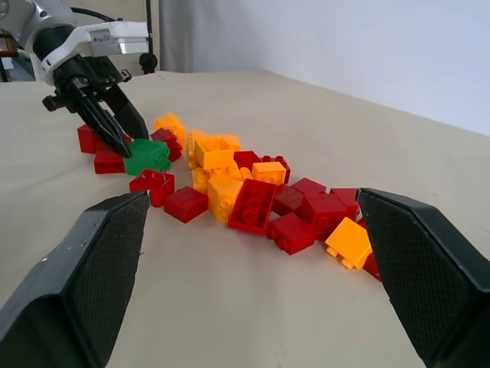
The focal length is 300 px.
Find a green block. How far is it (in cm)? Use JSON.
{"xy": [150, 155], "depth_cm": 31.6}
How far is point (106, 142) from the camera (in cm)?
30.3
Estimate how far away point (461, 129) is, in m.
0.60
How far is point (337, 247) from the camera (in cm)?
24.4
